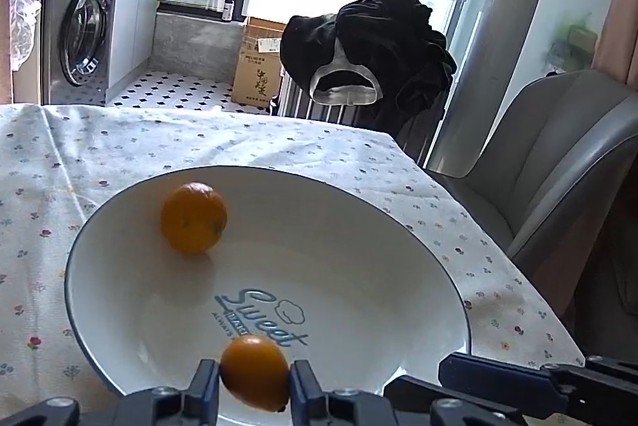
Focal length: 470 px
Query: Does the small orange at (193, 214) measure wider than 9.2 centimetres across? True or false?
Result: False
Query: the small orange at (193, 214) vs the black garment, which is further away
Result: That would be the black garment.
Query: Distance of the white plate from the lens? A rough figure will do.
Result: Its depth is about 29 centimetres.
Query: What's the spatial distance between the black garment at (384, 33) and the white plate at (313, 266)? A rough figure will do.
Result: I'd say 96 centimetres.
